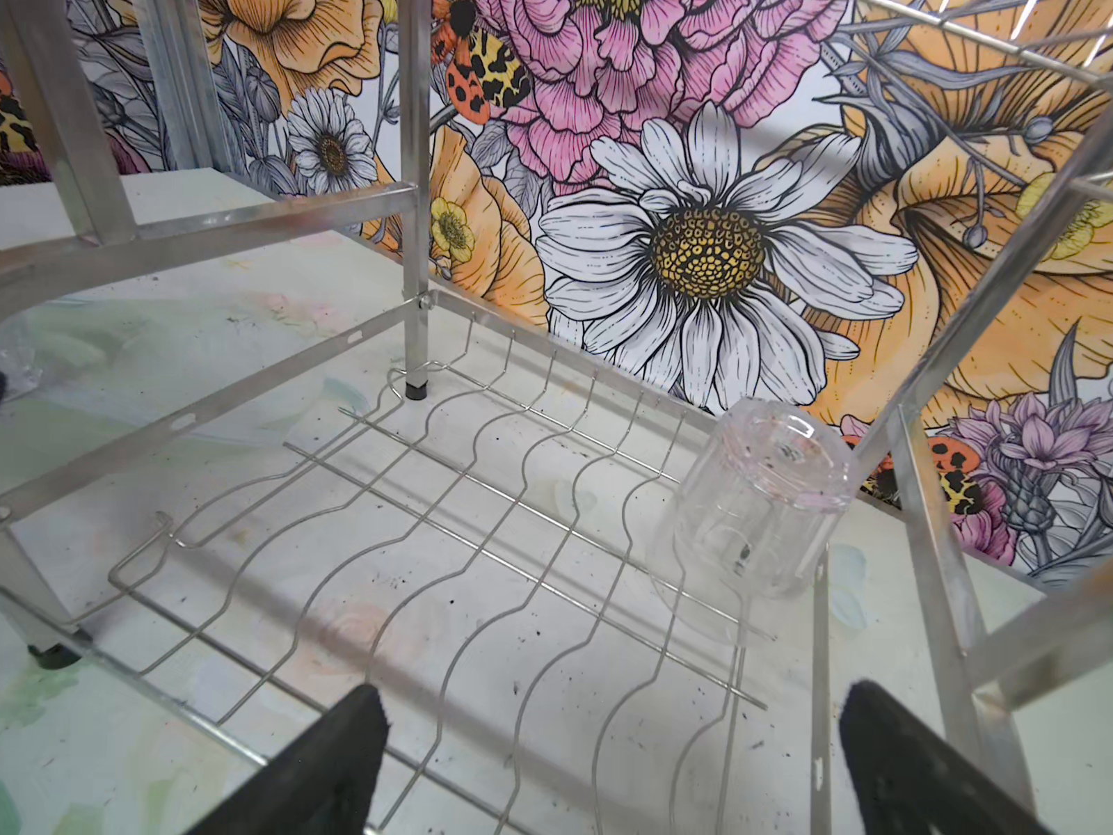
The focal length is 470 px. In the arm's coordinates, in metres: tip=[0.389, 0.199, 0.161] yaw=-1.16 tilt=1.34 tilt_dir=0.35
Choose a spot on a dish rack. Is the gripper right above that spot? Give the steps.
Dish rack: pixel (551, 471)
Spot straight below the gripper: below the picture
Offset right in the picture ≈ -0.006 m
Offset up in the picture ≈ 0.221 m
Picture right, in the arm's axes = (cos(yaw), sin(yaw)) = (cos(-1.16), sin(-1.16)) = (0.399, -0.917)
Picture up, in the arm's axes = (-sin(yaw), cos(yaw)) = (0.917, 0.399)
Move = offset right × picture right + offset up × picture up = -0.006 × (0.399, -0.917) + 0.221 × (0.917, 0.399) = (0.200, 0.094) m
Goal = tip + move = (0.389, 0.199) + (0.200, 0.094) = (0.589, 0.293) m
Length of the move = √(0.200² + 0.094²) = 0.221 m
Lined up (within 0.02 m)? 0.221 ≥ 0.02, so no
